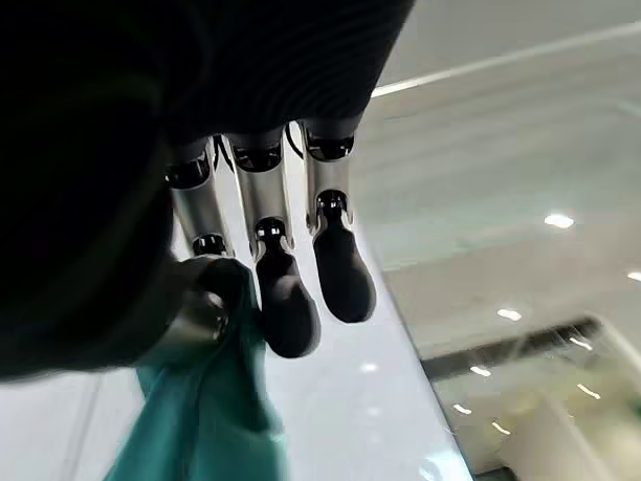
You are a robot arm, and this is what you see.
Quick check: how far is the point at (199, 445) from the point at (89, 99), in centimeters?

8.4 cm

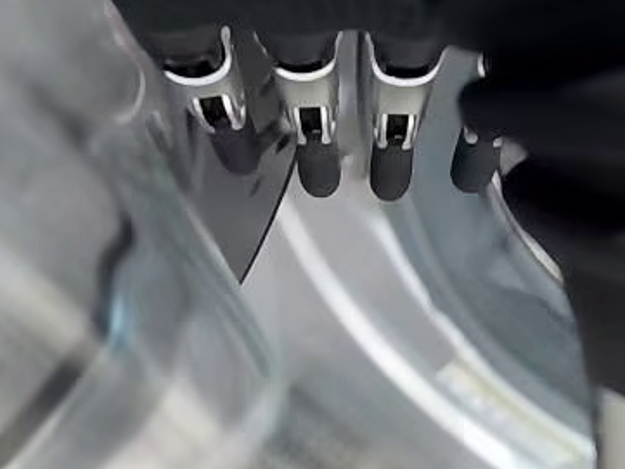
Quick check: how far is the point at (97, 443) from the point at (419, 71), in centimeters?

43.0 cm

